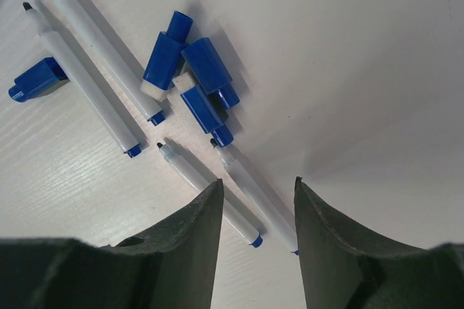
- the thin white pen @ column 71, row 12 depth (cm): 13.0
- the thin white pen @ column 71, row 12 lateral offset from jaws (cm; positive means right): -8.8
